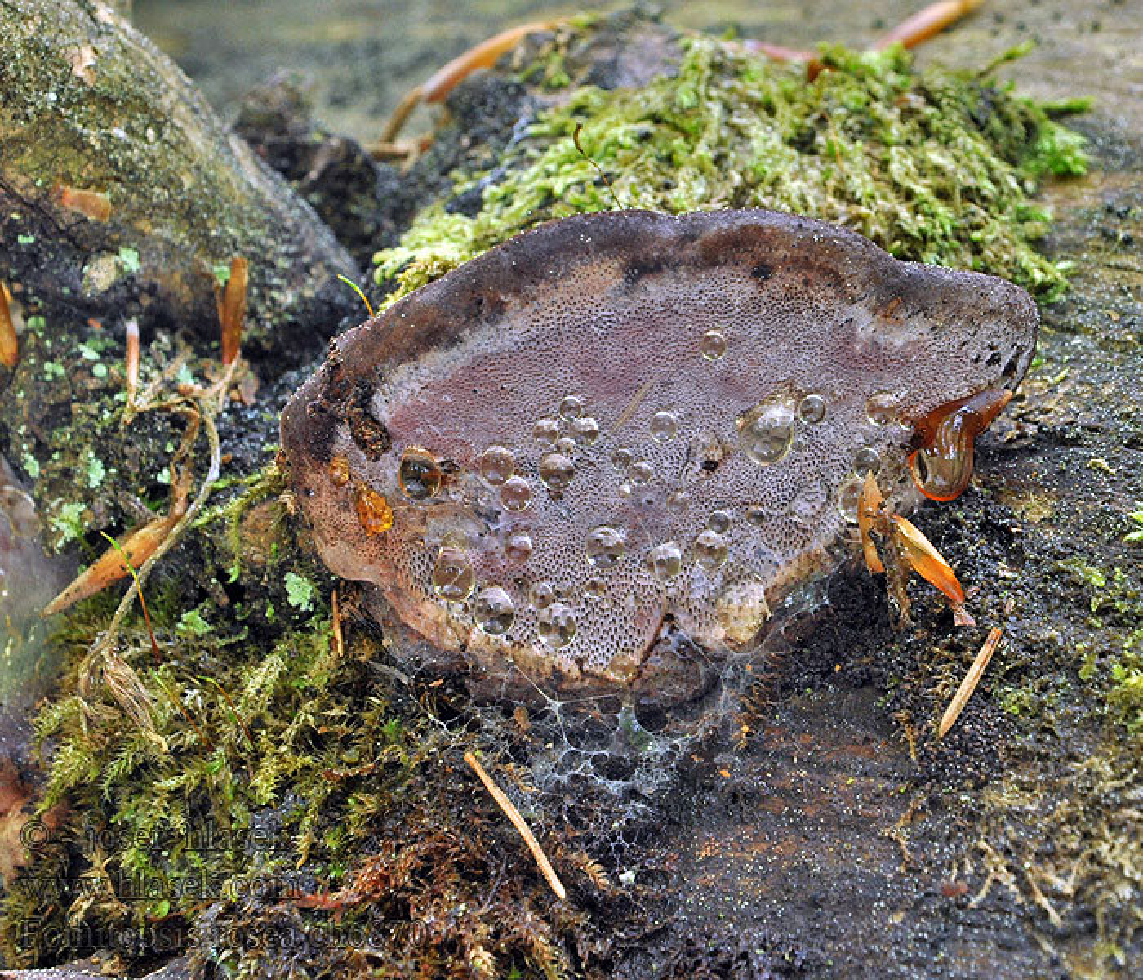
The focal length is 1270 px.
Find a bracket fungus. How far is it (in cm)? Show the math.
Position in the image: (642, 433)
Edges: (315, 525), (1034, 329)
Apparent size = √((1034 − 315)² + (525 − 329)²) = 745 px
Actual size ≈ 4.5 cm
Distance = focal length × actual size ÷ apparent size = 1270 × 4.5 ÷ 745 = 7.7 cm
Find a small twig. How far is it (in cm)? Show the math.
Position in the image: (155, 556)
Edges: (80, 683), (217, 432)
Apparent size = √((217 − 80)² + (683 − 432)²) = 286 px
Actual size ≈ 1.9 cm
Distance = focal length × actual size ÷ apparent size = 1270 × 1.9 ÷ 286 = 8.4 cm
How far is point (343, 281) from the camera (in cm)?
10.4
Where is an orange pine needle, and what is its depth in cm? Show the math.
Position in the image: (518, 827)
Edges: (467, 752), (565, 897)
Apparent size = √((565 − 467)² + (897 − 752)²) = 175 px
Actual size ≈ 1.1 cm
Distance = focal length × actual size ÷ apparent size = 1270 × 1.1 ÷ 175 = 8.0 cm
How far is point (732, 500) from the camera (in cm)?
7.7
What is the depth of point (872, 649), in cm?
7.8
